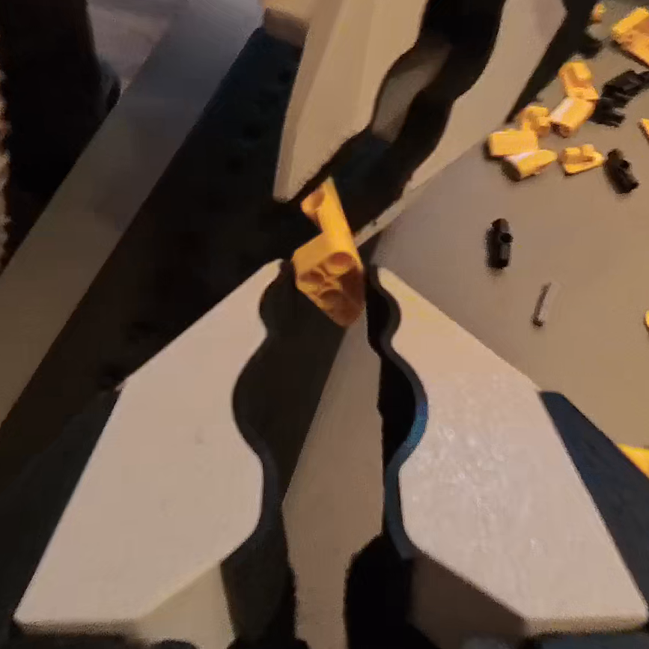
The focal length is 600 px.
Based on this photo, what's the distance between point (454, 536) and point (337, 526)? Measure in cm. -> 15.4 cm
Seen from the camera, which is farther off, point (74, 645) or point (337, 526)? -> Point (337, 526)
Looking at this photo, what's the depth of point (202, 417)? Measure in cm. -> 9.0 cm
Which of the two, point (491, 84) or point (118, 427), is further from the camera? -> Point (491, 84)
